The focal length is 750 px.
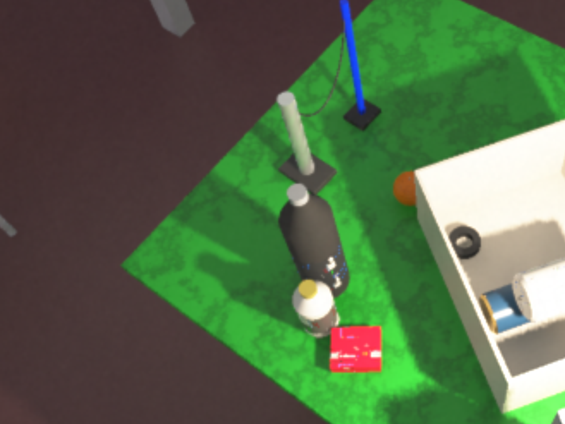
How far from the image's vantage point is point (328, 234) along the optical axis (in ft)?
3.871

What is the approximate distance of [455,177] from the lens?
1.310 m

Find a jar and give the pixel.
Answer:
[564,285]

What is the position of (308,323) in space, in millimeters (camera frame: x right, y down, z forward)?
(45, 192, 1280)

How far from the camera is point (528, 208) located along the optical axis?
1.372m

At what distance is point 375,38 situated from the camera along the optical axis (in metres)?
1.654

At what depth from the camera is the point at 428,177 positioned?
50.62 inches

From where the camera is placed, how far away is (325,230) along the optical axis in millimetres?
1167

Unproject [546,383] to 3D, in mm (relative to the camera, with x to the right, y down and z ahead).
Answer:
(412, 269, 1120)

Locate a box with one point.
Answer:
[356, 349]

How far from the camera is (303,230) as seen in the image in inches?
45.51

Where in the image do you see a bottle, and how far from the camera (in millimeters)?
(313, 239), 1164 millimeters

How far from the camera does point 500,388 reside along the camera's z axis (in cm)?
113.5
